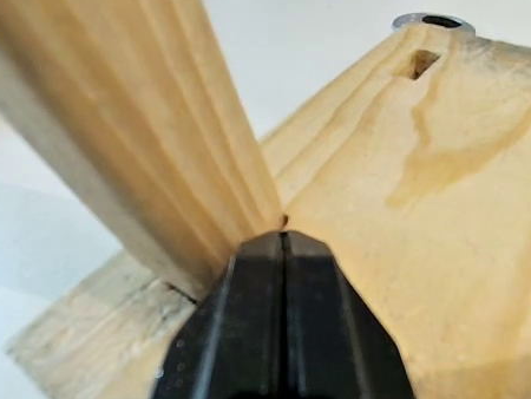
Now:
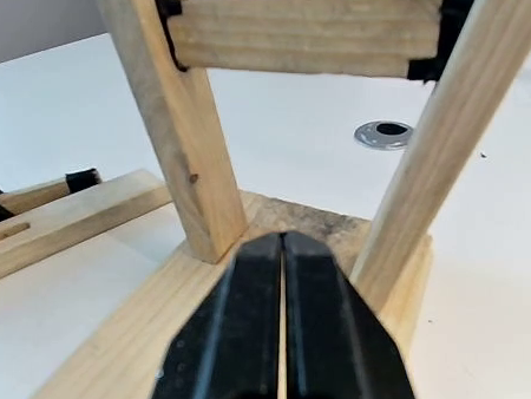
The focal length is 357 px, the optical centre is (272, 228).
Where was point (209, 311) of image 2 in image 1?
on the gripper
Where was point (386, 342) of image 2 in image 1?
on the gripper
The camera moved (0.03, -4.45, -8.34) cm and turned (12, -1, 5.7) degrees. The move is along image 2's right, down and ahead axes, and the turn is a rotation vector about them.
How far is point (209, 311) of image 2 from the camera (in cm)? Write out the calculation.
In image 1: it moves with the camera, so can't triangulate
Depth ≈ 6.7 cm
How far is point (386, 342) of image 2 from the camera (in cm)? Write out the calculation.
In image 1: it moves with the camera, so can't triangulate
Depth ≈ 6.3 cm
